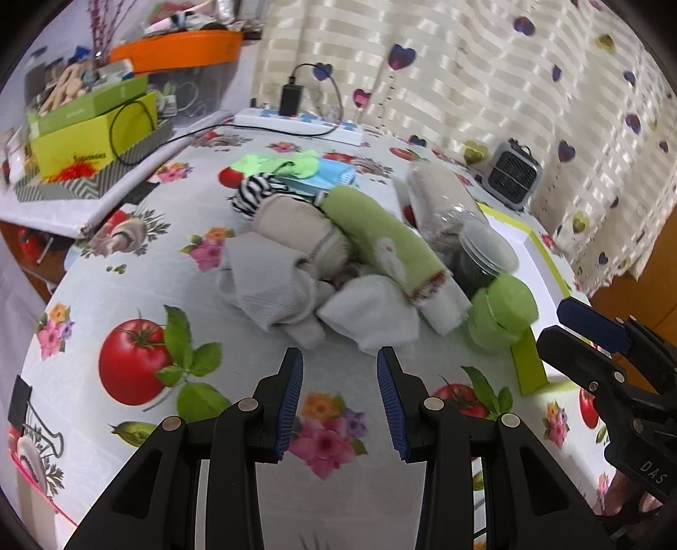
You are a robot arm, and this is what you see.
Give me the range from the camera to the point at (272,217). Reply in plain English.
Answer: The depth is 0.20 m.
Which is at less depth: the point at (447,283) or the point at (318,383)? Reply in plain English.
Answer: Looks like the point at (318,383).
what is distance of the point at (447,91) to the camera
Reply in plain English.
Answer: 0.42 m or so.
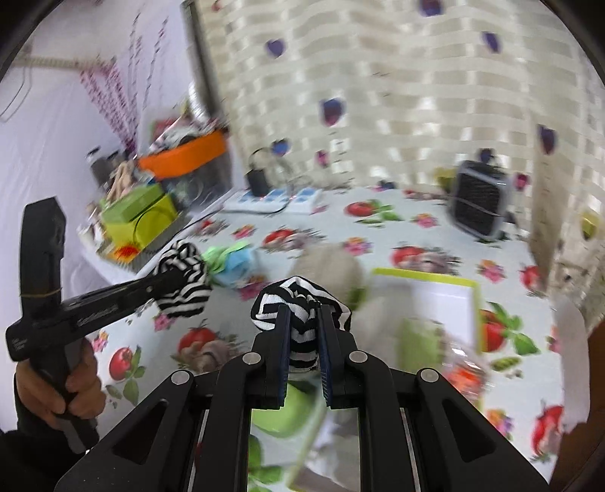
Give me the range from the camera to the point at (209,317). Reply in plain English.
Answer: The depth is 0.33 m.
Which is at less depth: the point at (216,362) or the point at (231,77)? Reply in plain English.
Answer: Looks like the point at (216,362).
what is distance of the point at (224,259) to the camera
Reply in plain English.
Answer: 0.37 m or so.
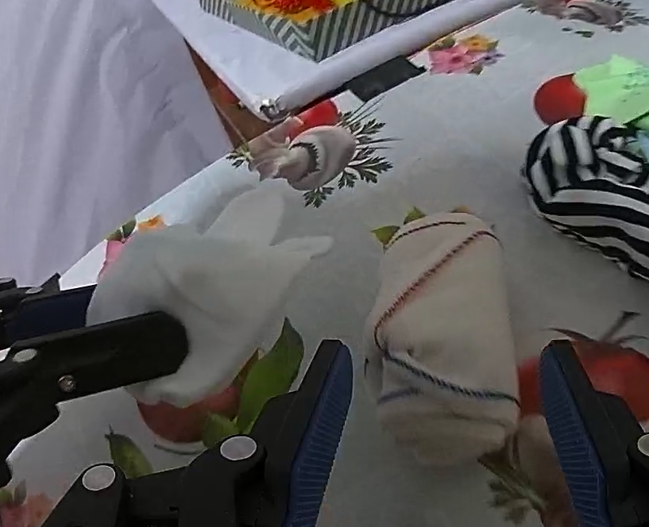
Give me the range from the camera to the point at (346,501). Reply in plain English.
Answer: The depth is 0.16 m.
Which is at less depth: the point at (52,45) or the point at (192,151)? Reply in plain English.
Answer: Looks like the point at (52,45).
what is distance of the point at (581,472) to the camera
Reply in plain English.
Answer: 0.07 m or so.
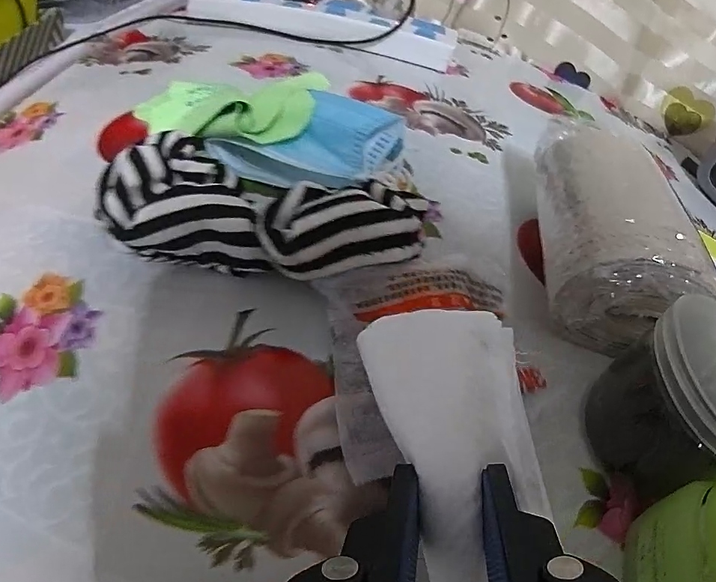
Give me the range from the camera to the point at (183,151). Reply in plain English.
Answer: The depth is 0.18 m.
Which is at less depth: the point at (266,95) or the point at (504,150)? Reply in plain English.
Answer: Looks like the point at (266,95).
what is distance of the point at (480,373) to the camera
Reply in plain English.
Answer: 0.12 m or so.
